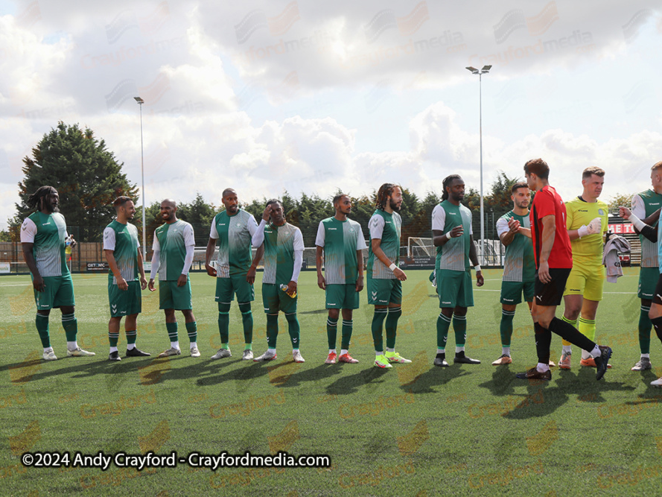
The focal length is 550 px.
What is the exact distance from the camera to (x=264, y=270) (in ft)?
23.9

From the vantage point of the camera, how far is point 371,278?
6.65 m

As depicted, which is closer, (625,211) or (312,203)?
(625,211)

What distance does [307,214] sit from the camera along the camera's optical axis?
191 ft

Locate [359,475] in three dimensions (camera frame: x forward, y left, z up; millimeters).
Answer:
(3214, -163, -1318)

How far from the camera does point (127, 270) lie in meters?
7.49

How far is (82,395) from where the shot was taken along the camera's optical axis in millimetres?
5210

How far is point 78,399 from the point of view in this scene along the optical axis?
506 cm

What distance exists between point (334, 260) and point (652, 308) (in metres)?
3.41

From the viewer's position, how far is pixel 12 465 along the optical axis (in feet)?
11.2

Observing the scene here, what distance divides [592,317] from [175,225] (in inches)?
213

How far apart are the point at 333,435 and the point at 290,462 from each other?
534 millimetres

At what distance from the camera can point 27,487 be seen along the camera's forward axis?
10.1 feet

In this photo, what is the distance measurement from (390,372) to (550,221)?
7.65 feet

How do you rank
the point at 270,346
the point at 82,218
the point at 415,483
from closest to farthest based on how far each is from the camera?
the point at 415,483
the point at 270,346
the point at 82,218

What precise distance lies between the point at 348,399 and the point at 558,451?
74.6 inches

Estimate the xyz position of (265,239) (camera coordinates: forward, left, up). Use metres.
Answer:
(7.15, 0.85, 0.12)

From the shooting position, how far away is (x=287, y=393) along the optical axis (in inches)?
203

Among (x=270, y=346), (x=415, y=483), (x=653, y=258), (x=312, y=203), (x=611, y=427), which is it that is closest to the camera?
(x=415, y=483)

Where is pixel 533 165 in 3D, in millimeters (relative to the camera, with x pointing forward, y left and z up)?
(5729, -2083, 850)

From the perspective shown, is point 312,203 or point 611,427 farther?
point 312,203

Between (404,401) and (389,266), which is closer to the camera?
(404,401)

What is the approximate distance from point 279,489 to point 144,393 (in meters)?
2.65
